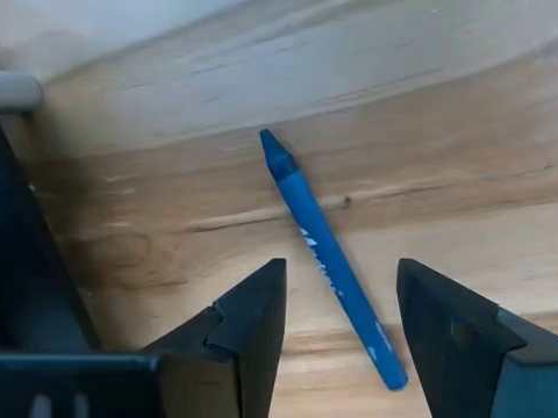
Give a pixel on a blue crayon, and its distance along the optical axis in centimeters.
(329,256), 11 cm
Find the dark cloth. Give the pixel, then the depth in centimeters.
no dark cloth in view
